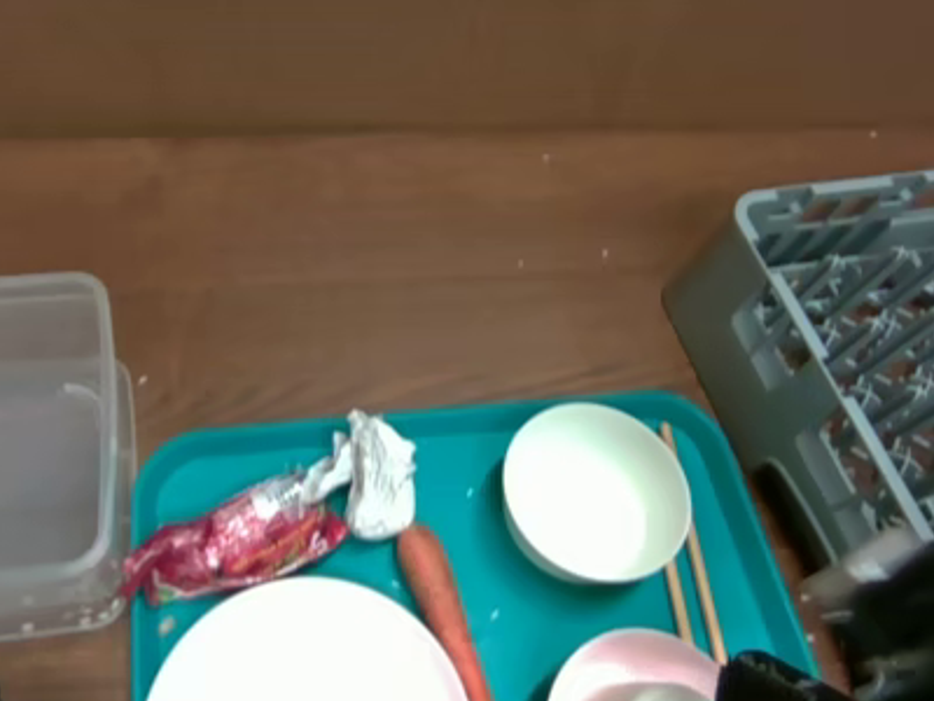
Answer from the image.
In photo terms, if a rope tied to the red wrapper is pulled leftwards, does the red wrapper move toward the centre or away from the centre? Away from the centre.
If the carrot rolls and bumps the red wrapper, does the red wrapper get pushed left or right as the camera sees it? Left.
